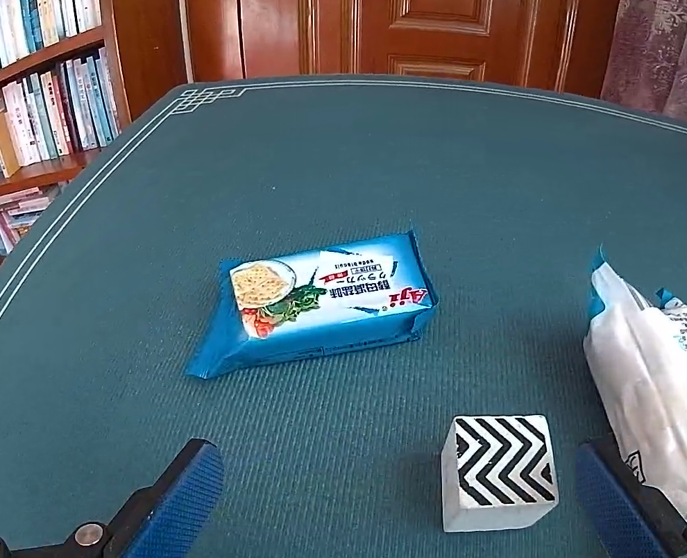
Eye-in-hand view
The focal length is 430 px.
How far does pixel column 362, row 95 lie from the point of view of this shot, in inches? 15.5
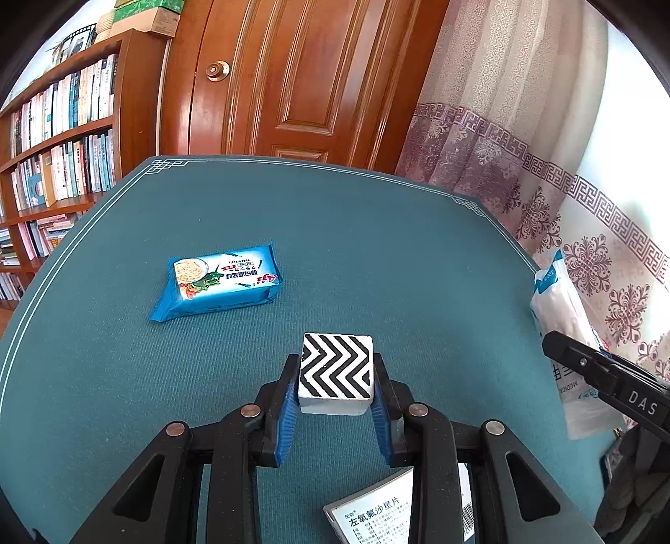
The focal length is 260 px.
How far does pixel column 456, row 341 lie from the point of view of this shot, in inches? 8.4
